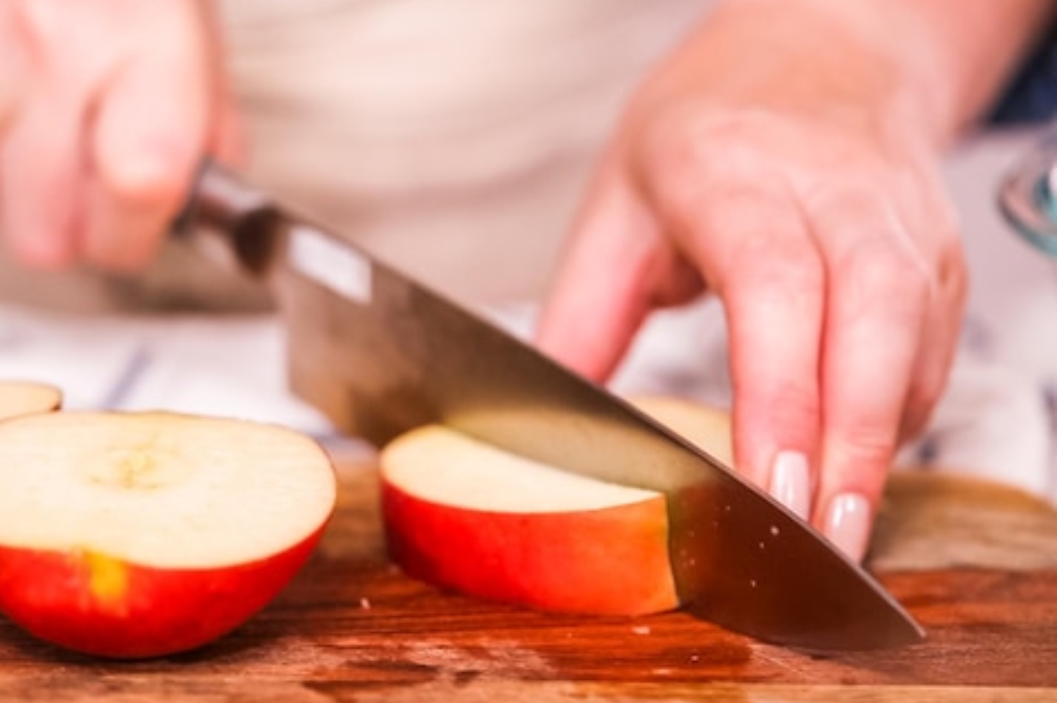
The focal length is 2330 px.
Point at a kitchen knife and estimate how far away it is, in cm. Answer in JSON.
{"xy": [538, 419], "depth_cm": 49.8}
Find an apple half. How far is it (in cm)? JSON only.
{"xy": [133, 525], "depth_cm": 43.9}
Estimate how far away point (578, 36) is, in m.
0.736
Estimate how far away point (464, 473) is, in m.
0.498
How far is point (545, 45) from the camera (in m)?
0.733
